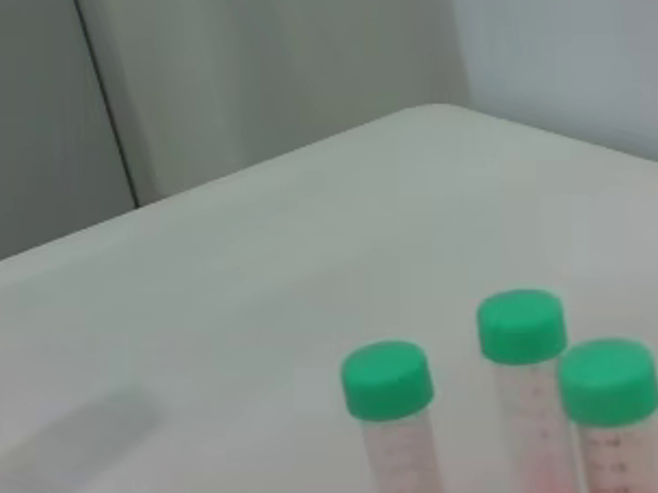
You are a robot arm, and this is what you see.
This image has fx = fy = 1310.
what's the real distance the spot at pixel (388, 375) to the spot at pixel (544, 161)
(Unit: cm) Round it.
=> about 52 cm
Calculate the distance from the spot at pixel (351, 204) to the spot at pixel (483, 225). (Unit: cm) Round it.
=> about 10 cm
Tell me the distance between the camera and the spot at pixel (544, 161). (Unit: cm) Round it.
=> about 82 cm
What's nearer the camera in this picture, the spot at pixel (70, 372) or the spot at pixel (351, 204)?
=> the spot at pixel (70, 372)
